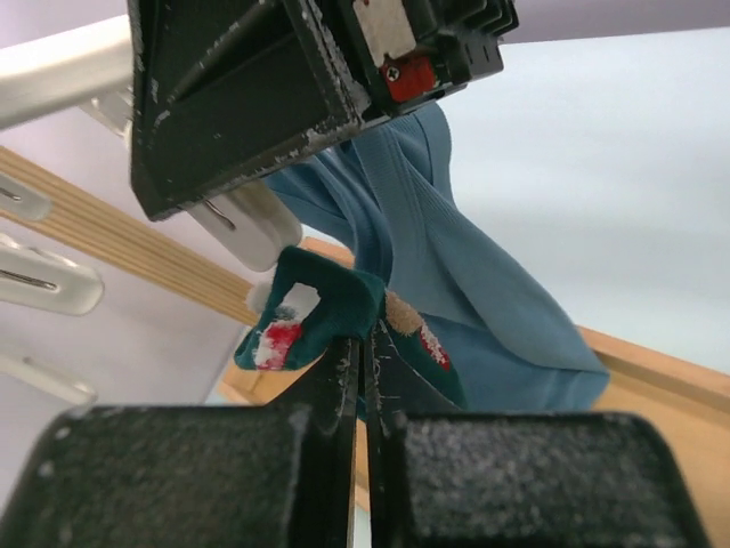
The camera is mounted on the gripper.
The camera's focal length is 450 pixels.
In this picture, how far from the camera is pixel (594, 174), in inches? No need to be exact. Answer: 19 inches.
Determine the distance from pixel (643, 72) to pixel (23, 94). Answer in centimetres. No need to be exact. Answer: 60 centimetres.
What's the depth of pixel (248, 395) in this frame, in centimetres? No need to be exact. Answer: 55 centimetres.
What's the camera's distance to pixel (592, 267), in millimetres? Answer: 436 millimetres.
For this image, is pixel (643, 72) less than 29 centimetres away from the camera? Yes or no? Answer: No.
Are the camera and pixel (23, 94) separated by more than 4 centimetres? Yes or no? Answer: Yes.
